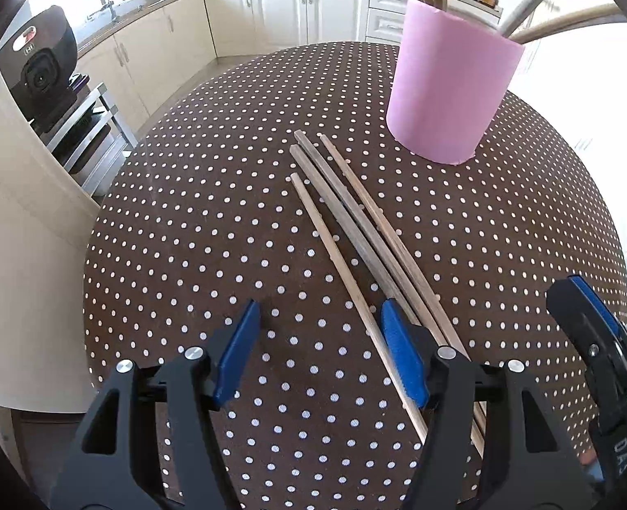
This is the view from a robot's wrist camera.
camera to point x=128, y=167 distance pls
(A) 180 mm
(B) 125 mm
(A)

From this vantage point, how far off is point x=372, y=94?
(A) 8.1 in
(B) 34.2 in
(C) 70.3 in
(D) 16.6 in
(A)

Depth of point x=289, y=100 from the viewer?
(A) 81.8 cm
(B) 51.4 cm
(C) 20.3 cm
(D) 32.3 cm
(C)

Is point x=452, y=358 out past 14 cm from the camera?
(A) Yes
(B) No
(B)

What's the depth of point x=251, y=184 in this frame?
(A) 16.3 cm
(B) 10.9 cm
(A)

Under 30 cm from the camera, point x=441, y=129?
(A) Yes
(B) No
(A)

